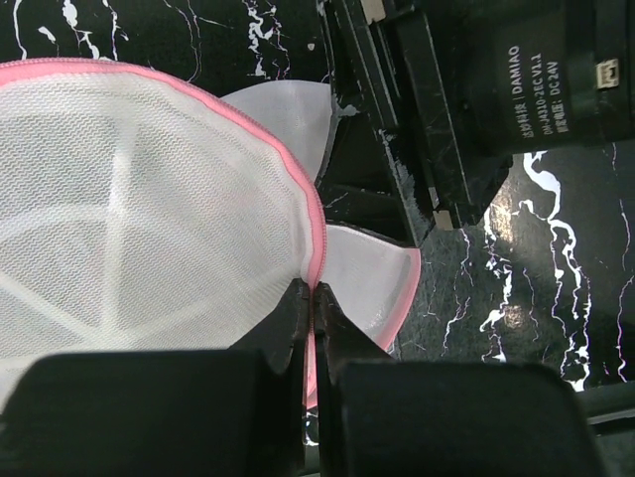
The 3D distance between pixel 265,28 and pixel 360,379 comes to twenty-six centimetres.
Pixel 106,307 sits fourteen centimetres from the camera.
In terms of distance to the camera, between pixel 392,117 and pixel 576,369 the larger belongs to pixel 576,369.
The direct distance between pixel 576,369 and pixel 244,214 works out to thirty-one centimetres.
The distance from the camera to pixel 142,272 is fourteen centimetres.
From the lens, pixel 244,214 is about fourteen centimetres away.
